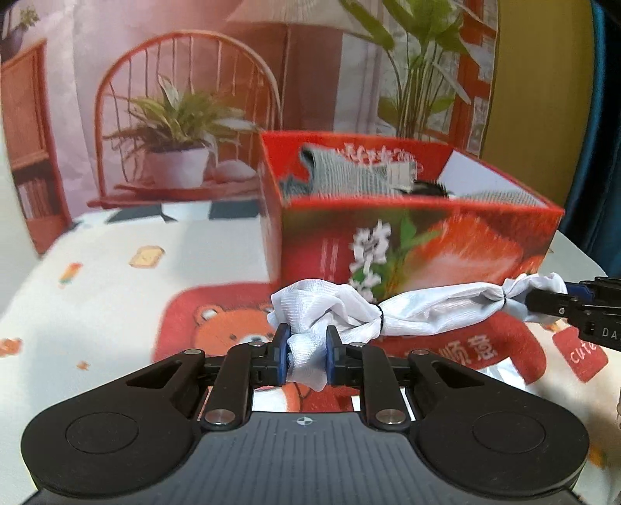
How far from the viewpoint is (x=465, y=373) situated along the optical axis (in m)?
0.07

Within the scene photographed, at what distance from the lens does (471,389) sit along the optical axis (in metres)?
0.06

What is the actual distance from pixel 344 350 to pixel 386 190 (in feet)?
0.49

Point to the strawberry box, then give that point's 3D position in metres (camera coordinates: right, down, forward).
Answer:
(419, 241), at (0.079, -0.012, 0.191)

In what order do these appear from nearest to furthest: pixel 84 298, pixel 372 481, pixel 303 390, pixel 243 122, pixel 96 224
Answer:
pixel 372 481, pixel 303 390, pixel 84 298, pixel 96 224, pixel 243 122

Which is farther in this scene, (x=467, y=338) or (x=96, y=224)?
(x=96, y=224)

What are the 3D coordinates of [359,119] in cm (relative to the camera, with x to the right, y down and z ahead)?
(10.8, -28.3, 53.5)

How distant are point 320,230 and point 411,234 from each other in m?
0.06

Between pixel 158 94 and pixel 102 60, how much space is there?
0.16 metres

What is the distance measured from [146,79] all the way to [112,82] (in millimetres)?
78

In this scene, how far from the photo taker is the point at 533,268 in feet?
0.81

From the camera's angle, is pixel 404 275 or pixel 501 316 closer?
pixel 404 275

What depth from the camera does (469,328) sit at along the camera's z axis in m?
0.24

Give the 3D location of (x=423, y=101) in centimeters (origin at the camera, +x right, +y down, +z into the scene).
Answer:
(25.0, -33.6, 51.7)

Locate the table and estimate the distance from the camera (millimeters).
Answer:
(96, 280), 276 millimeters

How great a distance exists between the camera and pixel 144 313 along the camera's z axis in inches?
9.61

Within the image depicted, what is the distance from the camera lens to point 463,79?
19.01 inches

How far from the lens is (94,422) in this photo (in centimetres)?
4.5

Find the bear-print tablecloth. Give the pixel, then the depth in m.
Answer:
(232, 330), 0.238 m

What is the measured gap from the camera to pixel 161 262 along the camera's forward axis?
31.3 cm
